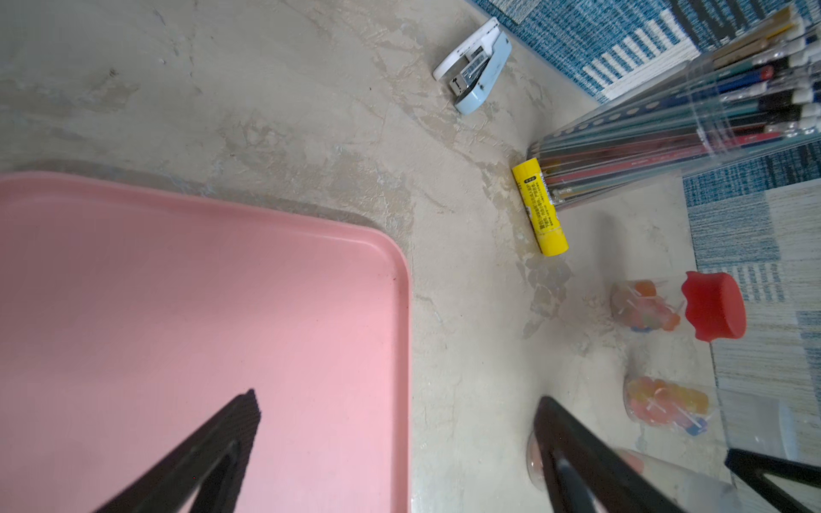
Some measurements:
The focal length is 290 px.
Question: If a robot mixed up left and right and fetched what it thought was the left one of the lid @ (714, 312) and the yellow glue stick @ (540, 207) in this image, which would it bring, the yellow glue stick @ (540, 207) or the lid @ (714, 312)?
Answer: the lid

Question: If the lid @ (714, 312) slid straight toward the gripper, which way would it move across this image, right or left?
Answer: left

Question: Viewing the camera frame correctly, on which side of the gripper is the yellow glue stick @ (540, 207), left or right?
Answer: right

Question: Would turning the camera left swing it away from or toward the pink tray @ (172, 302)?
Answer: toward

